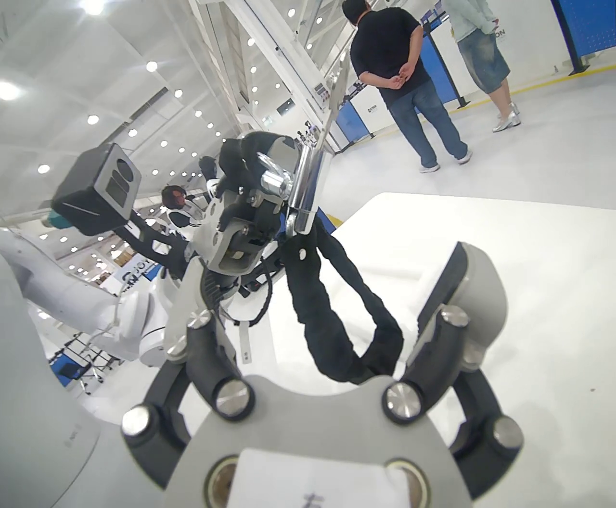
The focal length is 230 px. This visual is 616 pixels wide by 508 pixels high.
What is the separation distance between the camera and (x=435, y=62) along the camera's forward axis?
313.5 cm

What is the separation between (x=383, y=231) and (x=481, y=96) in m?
3.479

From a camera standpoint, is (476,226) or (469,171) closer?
(476,226)

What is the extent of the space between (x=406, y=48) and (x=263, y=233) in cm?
204.1

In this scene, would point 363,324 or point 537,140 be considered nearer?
point 363,324

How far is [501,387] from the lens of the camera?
0.249 metres

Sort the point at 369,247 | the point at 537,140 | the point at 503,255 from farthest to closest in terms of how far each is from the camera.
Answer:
the point at 537,140 > the point at 369,247 > the point at 503,255

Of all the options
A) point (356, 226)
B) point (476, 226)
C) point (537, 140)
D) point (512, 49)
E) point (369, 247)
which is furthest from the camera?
point (512, 49)

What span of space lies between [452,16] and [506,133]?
103.9cm

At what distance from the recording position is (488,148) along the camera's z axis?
1.943 m

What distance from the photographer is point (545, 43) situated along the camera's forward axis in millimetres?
1968

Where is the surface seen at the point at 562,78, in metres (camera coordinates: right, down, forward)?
(2.378, -1.538, 2.003)

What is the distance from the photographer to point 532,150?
1.562m

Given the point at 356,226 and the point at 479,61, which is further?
the point at 479,61

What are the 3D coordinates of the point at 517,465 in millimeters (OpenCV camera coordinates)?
(192, 220, 190)

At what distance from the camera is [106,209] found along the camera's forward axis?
0.474ft

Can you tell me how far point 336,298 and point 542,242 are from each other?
1.263 ft

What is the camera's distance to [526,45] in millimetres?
2129

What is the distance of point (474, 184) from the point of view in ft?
5.543

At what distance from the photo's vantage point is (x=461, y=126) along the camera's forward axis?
2672mm

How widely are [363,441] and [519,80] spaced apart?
3733mm

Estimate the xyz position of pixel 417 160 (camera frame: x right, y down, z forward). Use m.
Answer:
(1.217, -0.922, 2.733)

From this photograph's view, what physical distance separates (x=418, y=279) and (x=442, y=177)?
77.53 inches
